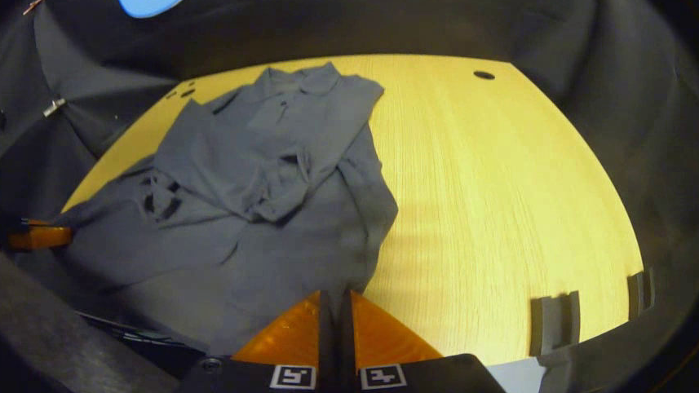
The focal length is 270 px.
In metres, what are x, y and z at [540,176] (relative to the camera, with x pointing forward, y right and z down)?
(0.296, 0.266, -0.028)

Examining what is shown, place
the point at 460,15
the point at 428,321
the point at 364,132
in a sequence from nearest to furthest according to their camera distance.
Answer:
the point at 428,321
the point at 364,132
the point at 460,15

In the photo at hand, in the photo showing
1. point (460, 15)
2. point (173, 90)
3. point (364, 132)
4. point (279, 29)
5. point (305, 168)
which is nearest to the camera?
point (305, 168)

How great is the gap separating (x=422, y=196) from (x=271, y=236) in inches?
6.93

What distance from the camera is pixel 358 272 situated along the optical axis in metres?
0.228

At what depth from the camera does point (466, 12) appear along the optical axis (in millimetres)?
448

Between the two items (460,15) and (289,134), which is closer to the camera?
(289,134)

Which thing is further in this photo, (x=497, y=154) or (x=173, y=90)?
(x=173, y=90)

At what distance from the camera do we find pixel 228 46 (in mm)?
585

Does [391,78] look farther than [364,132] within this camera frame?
Yes

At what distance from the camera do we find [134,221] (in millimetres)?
272

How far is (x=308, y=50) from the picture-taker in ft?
2.034

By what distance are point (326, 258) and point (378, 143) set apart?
0.702 feet

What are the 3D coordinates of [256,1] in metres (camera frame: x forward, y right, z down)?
(0.447, -0.218, -0.546)

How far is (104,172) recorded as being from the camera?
411 mm

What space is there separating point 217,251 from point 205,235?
0.031 m

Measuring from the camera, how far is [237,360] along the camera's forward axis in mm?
68

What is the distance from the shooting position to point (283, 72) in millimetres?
575

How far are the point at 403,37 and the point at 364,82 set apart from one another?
254mm

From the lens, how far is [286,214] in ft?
0.894

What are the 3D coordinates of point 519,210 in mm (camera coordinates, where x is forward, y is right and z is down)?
(266, 202, 21)

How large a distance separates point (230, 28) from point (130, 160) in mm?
472

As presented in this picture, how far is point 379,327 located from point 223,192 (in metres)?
0.251
